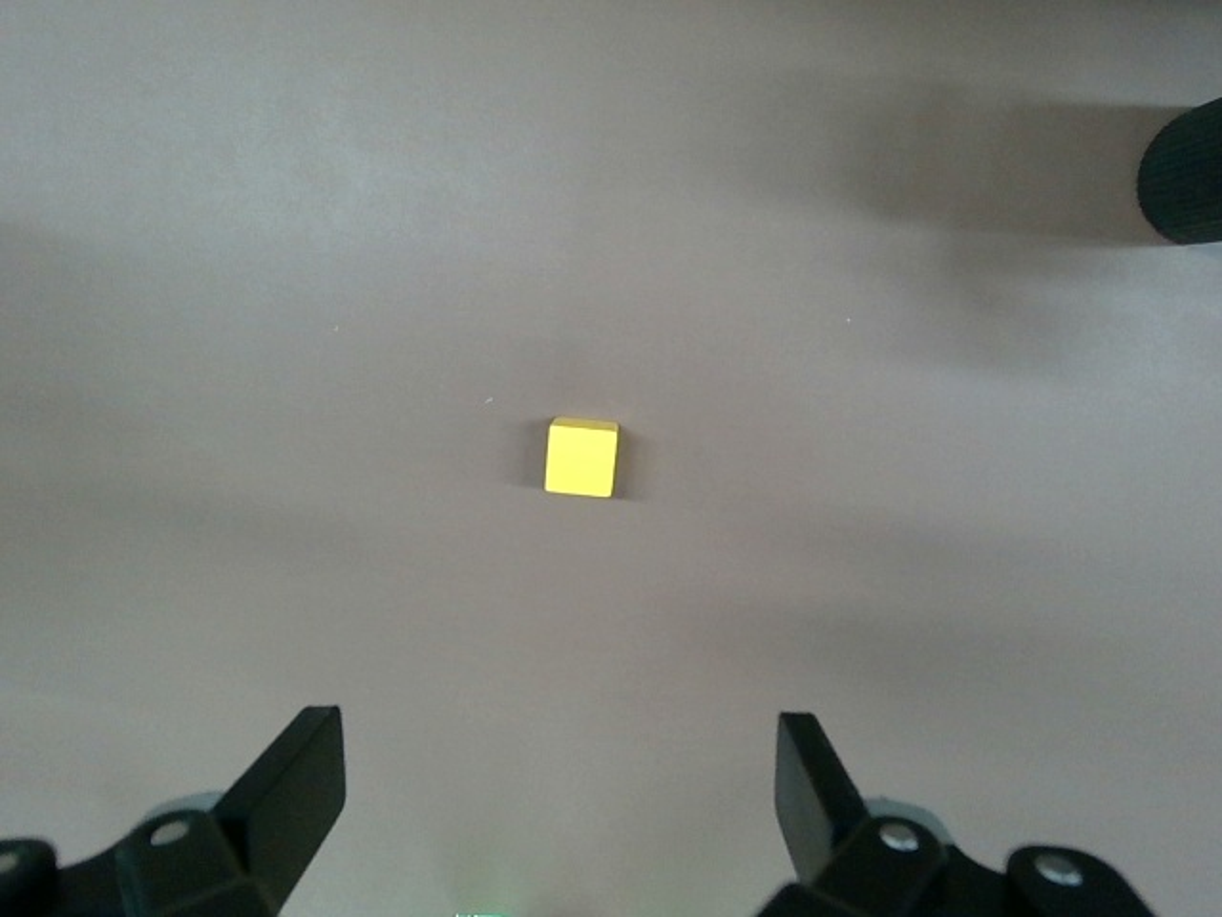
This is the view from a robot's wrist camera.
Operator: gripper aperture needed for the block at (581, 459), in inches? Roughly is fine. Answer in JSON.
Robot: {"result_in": 2}
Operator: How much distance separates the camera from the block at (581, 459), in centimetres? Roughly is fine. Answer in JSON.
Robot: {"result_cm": 54}
